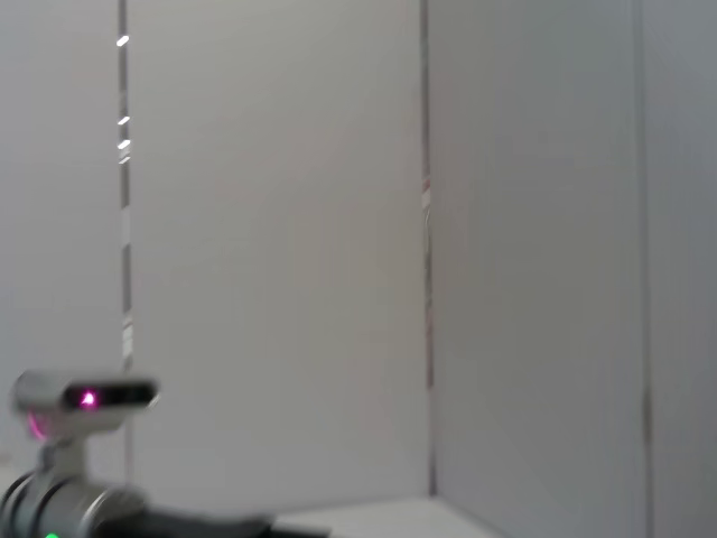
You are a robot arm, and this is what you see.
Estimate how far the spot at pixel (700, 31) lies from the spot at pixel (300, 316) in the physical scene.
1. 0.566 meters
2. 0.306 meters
1.
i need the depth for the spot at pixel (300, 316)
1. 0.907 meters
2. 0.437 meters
1.
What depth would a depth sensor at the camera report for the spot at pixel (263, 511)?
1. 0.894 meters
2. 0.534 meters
1.
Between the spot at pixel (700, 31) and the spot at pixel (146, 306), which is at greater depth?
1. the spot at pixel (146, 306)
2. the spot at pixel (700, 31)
1.
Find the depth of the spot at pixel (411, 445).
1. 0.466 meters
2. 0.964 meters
2.
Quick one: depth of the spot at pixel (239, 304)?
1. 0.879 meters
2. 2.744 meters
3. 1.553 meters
1.
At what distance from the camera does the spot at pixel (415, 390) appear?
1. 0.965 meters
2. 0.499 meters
1.
